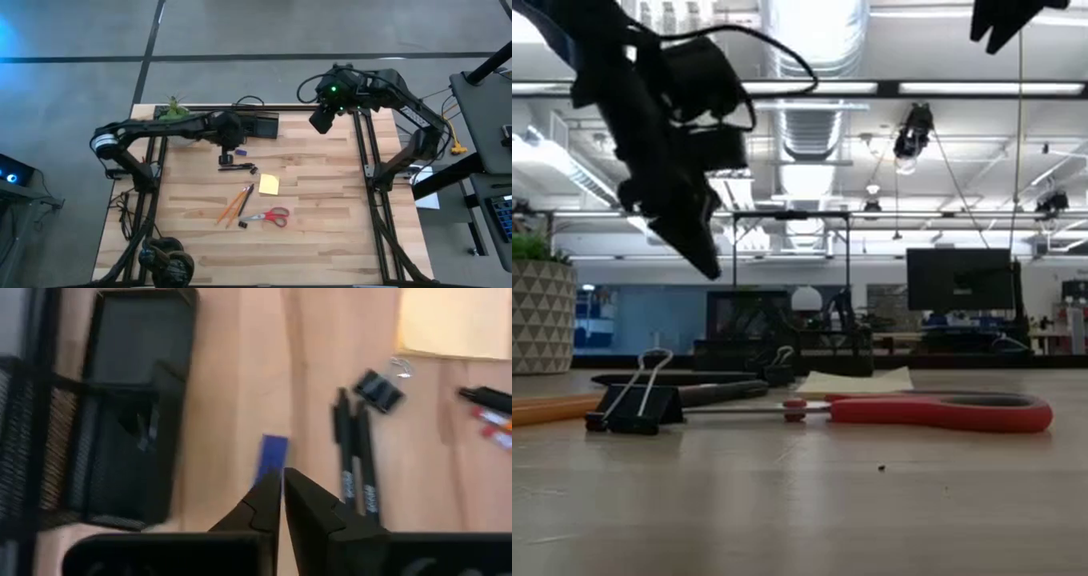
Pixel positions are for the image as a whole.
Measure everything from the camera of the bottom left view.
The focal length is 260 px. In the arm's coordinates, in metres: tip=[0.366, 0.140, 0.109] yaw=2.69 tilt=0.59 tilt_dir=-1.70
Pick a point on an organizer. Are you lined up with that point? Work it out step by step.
Organizer: pixel (128, 415)
Going straight down, the gripper lands at: (297, 484)
Offset right in the image ~ -0.138 m
Offset up in the image ~ 0.058 m
Image right, in the arm's axes = (cos(yaw), sin(yaw)) = (cos(2.69), sin(2.69)) = (-0.900, 0.436)
Image up, in the arm's axes = (-sin(yaw), cos(yaw)) = (-0.436, -0.900)
Move = offset right * image right + offset up * image up = -0.138 * (-0.900, 0.436) + 0.058 * (-0.436, -0.900) = (0.099, -0.112) m
Target = tip + move = (0.366, 0.140) + (0.099, -0.112) = (0.465, 0.028) m
Distance to move = sqrt(0.099**2 + (-0.112)**2) = 0.149 m
Lined up (within 0.02 m)? 0.149 >= 0.02, so no
